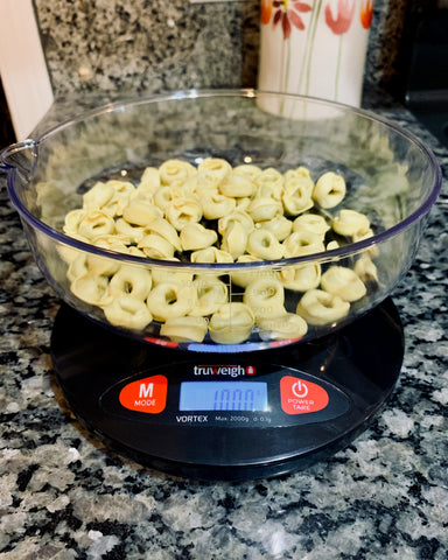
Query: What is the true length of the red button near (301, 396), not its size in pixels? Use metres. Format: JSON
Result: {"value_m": 0.026}
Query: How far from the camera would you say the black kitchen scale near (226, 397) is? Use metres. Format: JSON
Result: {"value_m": 0.418}
